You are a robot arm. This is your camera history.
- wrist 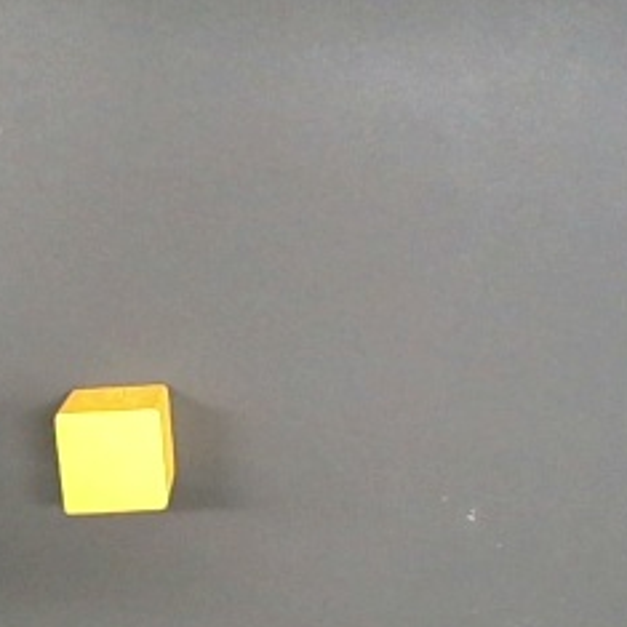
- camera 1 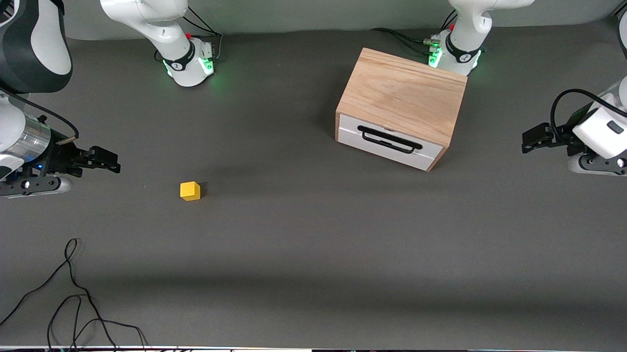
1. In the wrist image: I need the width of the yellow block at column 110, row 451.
Approximately 5.9 cm.
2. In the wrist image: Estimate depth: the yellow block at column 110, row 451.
It's 49.0 cm away.
